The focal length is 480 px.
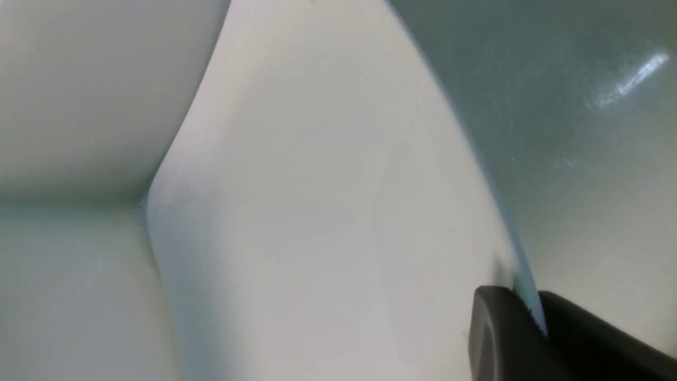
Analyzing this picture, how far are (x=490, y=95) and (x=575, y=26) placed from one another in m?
0.048

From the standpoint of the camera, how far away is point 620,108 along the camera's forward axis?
0.705ft

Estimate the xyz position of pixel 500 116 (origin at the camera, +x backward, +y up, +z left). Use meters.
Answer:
(-0.236, 0.039, -0.079)

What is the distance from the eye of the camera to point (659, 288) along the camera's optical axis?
206mm

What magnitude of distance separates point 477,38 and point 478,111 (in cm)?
3.7

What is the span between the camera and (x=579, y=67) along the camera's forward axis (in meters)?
0.222

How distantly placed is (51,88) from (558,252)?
0.253 metres

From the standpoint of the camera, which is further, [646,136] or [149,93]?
[149,93]

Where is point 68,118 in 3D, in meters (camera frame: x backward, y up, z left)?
(-0.251, 0.041, 0.142)

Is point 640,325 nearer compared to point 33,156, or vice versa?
point 640,325

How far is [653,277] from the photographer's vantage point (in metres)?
0.207

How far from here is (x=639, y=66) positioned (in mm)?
212

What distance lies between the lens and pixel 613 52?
21.7 cm

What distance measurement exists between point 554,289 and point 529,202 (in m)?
0.042

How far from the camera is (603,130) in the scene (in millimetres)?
217

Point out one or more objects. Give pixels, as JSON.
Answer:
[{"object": "plate", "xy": [327, 201]}]

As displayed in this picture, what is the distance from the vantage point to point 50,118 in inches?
9.67
